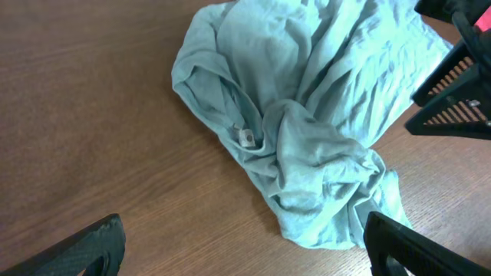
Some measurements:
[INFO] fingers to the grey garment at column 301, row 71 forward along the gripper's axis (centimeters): 25
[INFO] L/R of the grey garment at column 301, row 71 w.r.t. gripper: right
